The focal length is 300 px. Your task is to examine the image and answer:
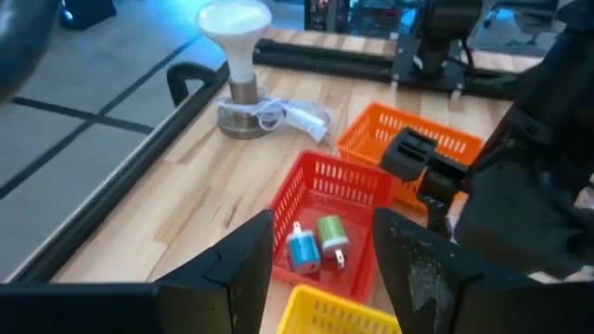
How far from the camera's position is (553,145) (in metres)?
0.17

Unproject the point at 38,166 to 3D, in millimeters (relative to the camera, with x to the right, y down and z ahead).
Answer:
(-1380, -19, 1575)

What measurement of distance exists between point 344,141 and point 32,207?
65.82 inches

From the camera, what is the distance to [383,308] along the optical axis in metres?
0.29

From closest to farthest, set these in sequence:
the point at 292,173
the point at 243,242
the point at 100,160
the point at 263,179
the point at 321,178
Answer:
the point at 243,242 < the point at 292,173 < the point at 321,178 < the point at 263,179 < the point at 100,160

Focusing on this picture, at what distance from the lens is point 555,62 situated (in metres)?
0.16

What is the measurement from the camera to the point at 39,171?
5.099 ft

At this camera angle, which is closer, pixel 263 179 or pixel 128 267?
pixel 128 267

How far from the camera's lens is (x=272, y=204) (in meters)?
0.31

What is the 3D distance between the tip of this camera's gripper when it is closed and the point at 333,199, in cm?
26.7

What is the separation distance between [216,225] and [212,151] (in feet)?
0.43

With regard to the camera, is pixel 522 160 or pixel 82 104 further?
pixel 82 104

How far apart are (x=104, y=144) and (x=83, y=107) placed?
0.47 m

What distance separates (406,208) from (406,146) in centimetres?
14.7

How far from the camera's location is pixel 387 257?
3.62 inches

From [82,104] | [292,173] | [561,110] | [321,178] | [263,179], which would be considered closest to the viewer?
[561,110]

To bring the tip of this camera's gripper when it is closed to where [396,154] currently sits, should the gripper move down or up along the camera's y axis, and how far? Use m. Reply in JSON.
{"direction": "up", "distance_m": 0.031}

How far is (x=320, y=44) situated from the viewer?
0.67 metres

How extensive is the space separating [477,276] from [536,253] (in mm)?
130

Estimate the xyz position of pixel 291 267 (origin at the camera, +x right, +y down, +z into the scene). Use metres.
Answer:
(-0.007, 0.097, 0.300)

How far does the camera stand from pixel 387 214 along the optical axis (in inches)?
3.88

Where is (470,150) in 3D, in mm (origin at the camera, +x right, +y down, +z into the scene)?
(214, -24, 374)

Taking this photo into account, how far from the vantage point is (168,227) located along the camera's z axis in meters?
0.35

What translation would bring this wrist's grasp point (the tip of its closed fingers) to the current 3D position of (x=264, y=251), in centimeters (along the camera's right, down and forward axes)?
(-2.0, 0.4, -2.5)

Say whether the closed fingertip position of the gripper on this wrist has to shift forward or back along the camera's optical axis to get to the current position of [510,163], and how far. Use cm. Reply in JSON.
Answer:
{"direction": "forward", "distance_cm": 7.0}

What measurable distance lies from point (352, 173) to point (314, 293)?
15.2cm

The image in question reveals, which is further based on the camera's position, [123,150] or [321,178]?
[123,150]
